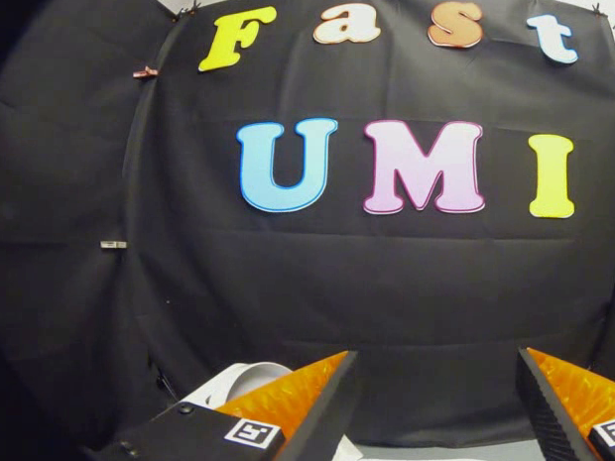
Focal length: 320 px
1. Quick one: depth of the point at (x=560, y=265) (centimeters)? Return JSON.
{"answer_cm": 75}
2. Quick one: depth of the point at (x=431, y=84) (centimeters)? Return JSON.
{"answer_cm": 85}
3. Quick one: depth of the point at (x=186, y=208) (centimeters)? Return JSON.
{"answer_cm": 104}
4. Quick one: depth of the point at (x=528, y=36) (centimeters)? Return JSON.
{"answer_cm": 76}
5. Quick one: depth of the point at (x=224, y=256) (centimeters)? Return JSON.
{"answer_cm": 100}
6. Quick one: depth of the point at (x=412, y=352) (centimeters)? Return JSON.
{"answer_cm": 87}
